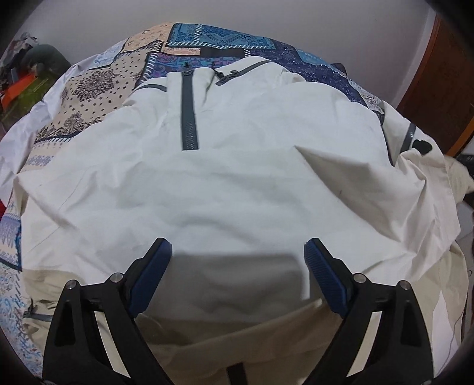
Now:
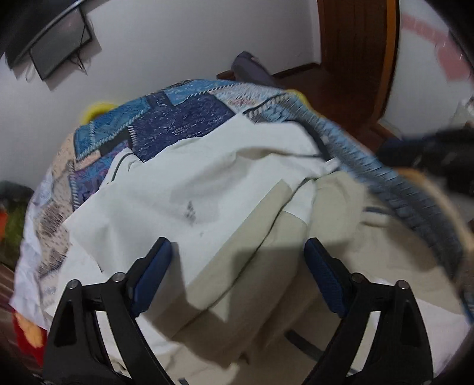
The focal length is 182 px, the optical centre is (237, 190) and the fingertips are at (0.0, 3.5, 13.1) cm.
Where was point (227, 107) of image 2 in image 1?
[360, 97]
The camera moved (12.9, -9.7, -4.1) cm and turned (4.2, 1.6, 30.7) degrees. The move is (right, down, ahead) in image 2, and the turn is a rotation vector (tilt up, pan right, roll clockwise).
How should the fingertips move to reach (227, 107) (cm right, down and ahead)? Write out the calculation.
Same point in image 1: (360, 97)
Lens distortion: too large to triangulate
Depth by eye ~ 31.8 cm
Right of the camera ~ -1.9 cm
Down from the camera ~ -15.6 cm
From the fingertips = (right, down, depth) - fingertips = (-1.9, -15.6, 31.8) - (0.0, 3.5, 13.1) = (-1.9, -19.1, 18.7) cm
Would closing now pinch that exact spot? no
